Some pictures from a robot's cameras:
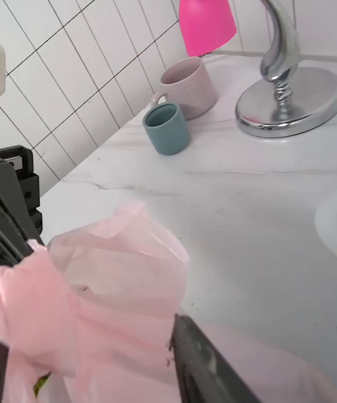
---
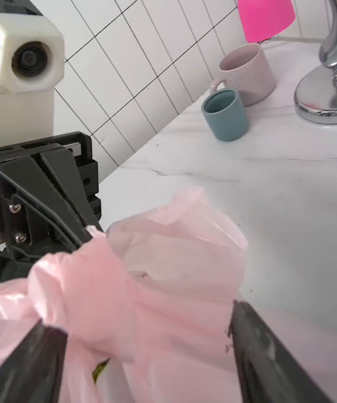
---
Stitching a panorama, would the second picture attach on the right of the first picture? No
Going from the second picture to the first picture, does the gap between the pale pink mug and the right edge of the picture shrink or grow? Grow
